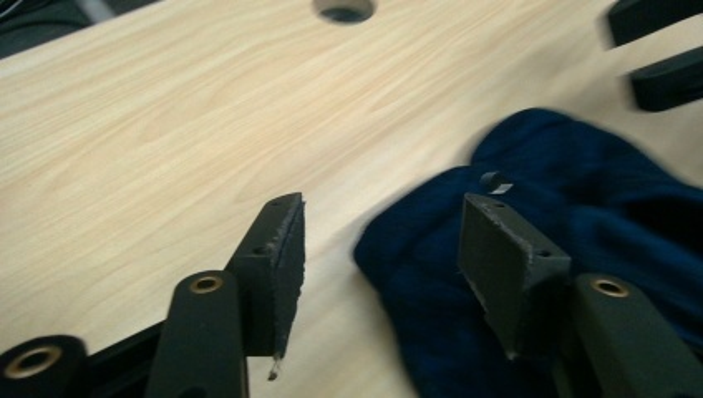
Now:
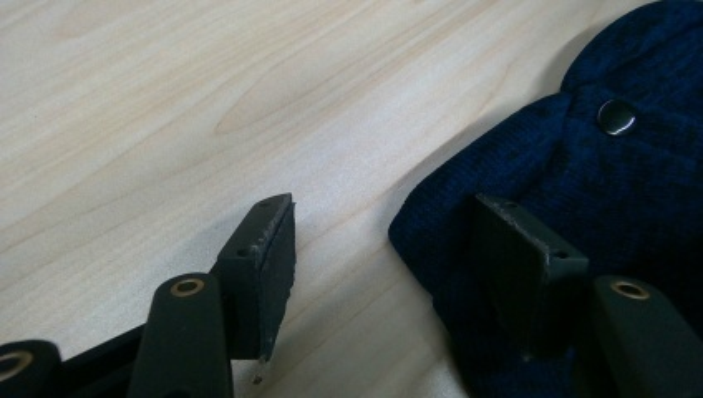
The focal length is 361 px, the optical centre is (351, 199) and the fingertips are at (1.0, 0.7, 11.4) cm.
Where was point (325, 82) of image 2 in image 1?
[308, 166]
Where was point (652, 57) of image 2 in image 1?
[521, 145]
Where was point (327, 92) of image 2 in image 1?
[309, 173]
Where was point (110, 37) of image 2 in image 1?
[172, 140]
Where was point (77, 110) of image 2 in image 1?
[151, 187]
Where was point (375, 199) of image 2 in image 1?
[337, 242]
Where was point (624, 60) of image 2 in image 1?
[505, 146]
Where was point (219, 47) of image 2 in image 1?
[240, 145]
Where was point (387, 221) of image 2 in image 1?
[350, 248]
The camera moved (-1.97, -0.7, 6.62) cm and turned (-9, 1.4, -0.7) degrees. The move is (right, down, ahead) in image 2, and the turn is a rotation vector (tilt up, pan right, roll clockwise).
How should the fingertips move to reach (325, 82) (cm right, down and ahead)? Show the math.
Match in image 1: (308, 166)
Lens distortion: small
Corrected for the turn = (308, 166) rotated by (9, -1.4, 0.7) degrees = (298, 107)
Parallax in x = 298 − 325 = -27 px
Pixels from centre = 298 − 351 = -53 px
Depth = (focal length × move right − pixels from centre × move ahead) / parallax = (361 × (-1.97) − (-53) × 6.62) / (-27) = (-711.17 − (-350.86)) / (-27) = -360.31 / (-27) = 13.3 cm
Right of the camera = (x − centre x) × depth / focal length = (325 − 351) × 13.3 / 361 = -1.0 cm
Down from the camera = (y − centre y) × depth / focal length = (82 − 199) × 13.3 / 361 = -4.3 cm
From the fingertips = (right, down, depth) − fingertips = (-1.0, -4.3, 13.3) − (1.0, 0.7, 11.4) = (-2.0, -5.0, 1.9) cm
If I closed now, would that point be between the fingertips? no
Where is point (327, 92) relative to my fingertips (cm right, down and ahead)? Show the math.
Match in image 1: (309, 173)
Lens distortion: small
Corrected for the turn = (309, 173) rotated by (9, -1.4, 0.7) degrees = (300, 114)
Parallax in x = 300 − 327 = -27 px
Pixels from centre = 300 − 351 = -51 px
Depth = (focal length × move right − pixels from centre × move ahead) / parallax = (361 × (-1.97) − (-51) × 6.62) / (-27) = (-711.17 − (-337.62)) / (-27) = -373.55 / (-27) = 13.8 cm
Right of the camera = (x − centre x) × depth / focal length = (327 − 351) × 13.8 / 361 = -0.9 cm
Down from the camera = (y − centre y) × depth / focal length = (92 − 199) × 13.8 / 361 = -4.1 cm
From the fingertips = (right, down, depth) − fingertips = (-0.9, -4.1, 13.8) − (1.0, 0.7, 11.4) = (-1.9, -4.8, 2.4) cm
If I closed now, would that point be between the fingertips? no
